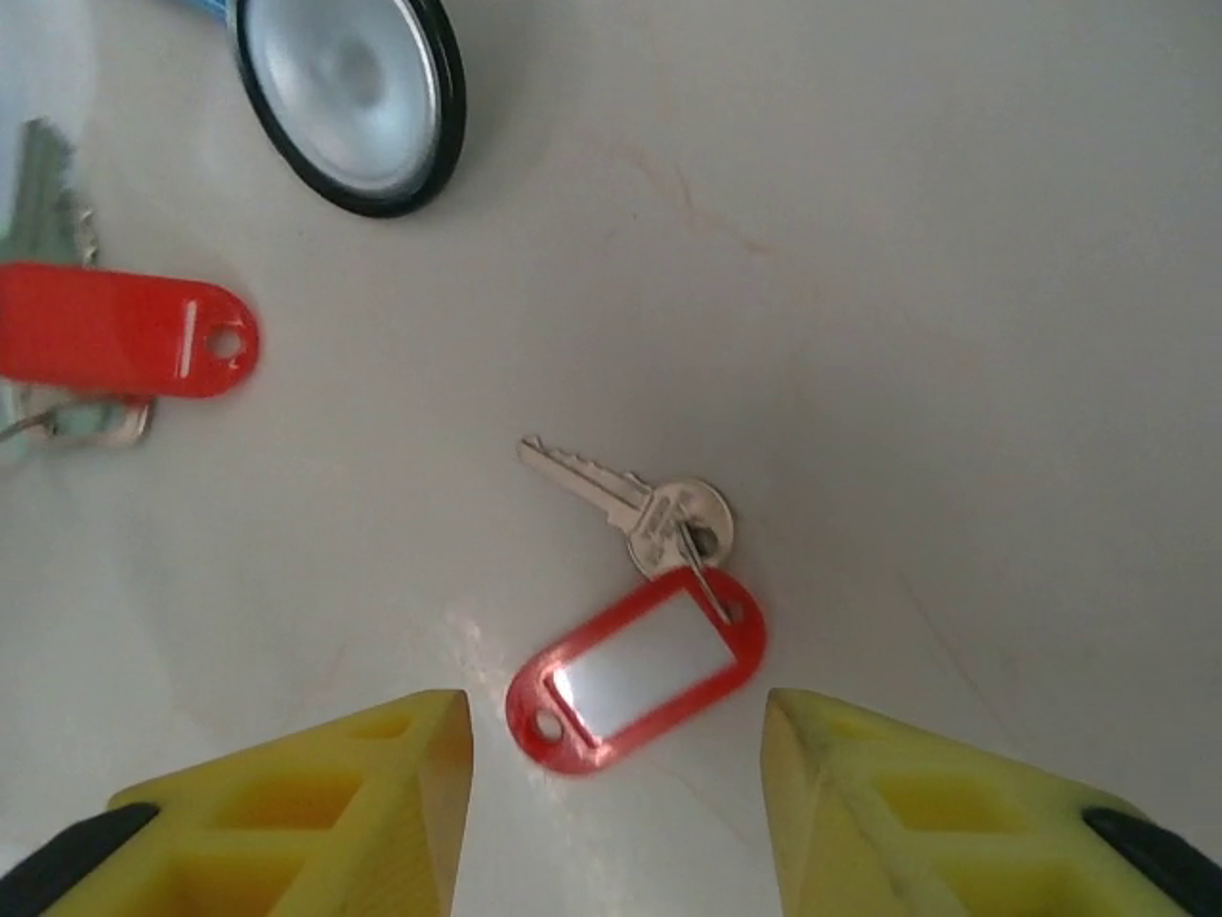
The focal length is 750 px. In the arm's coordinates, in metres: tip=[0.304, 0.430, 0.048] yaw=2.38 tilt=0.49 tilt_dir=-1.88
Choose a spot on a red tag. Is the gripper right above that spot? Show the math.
Red tag: pixel (640, 660)
Spot straight below the gripper: (659, 658)
Gap right in the picture ~ -0.004 m
Gap up in the picture ~ -0.001 m
Picture right, in the arm's axes = (cos(yaw), sin(yaw)) = (cos(2.38), sin(2.38)) = (-0.724, 0.690)
Picture up, in the arm's axes = (-sin(yaw), cos(yaw)) = (-0.690, -0.724)
Move = gap right * picture right + gap up * picture up = -0.004 * (-0.724, 0.690) + (-0.001) * (-0.690, -0.724) = (0.004, -0.002) m
Target = tip + move = (0.304, 0.430) + (0.004, -0.002) = (0.308, 0.428) m
Distance to move = sqrt(0.004**2 + (-0.002)**2) = 0.004 m
Lined up (within 0.02 m)? 0.004 < 0.02, so yes
